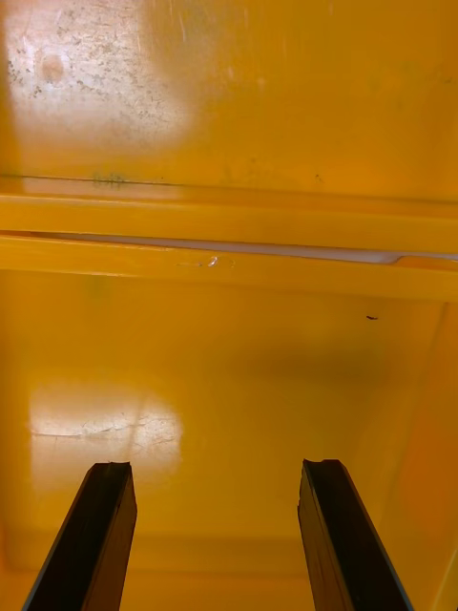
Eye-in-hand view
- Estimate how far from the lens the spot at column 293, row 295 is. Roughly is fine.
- 24 cm
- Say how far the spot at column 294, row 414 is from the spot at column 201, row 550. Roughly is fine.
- 15 cm
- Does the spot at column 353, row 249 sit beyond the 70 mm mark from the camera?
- Yes
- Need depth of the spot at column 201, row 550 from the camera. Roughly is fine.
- 30 cm
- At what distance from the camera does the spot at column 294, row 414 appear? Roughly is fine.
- 26 cm
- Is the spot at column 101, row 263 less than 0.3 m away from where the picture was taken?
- Yes
